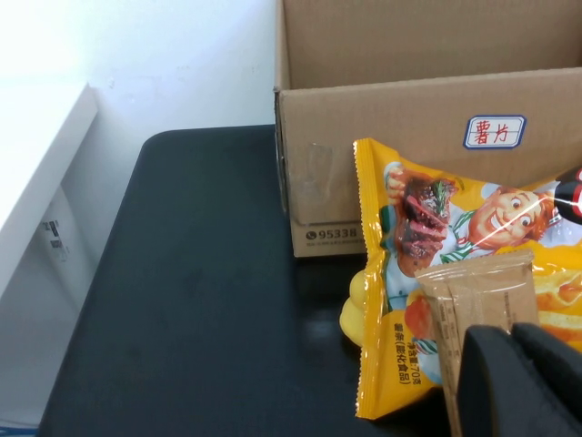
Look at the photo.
**Question:** I want to know how far the brown bar at [477, 292] is from the black table at [199, 301]. Give it in cm.
**Answer:** 22.0 centimetres

**Question:** How far is the black table at [199, 301] from where the picture was taken? Give it in cm.
**Answer:** 42.3 centimetres

**Question:** Please report the distance between the lens and the brown bar at [477, 292]. Give it in cm.
**Answer:** 27.8 centimetres

**Question:** What distance is the spot at pixel [314, 300] from the camera at? Give it in cm.
**Answer:** 41.5 centimetres

**Question:** Say the depth of the spot at pixel [474, 267]. Give it in cm.
**Answer:** 28.6 centimetres

**Question:** For the log: distance between the spot at pixel [366, 416] and the spot at pixel [195, 83]? Give it in cm.
**Answer:** 39.3 centimetres

**Question:** Compute the depth of the spot at pixel [366, 416] in camera coordinates. Give it in cm.
**Answer:** 33.9 centimetres

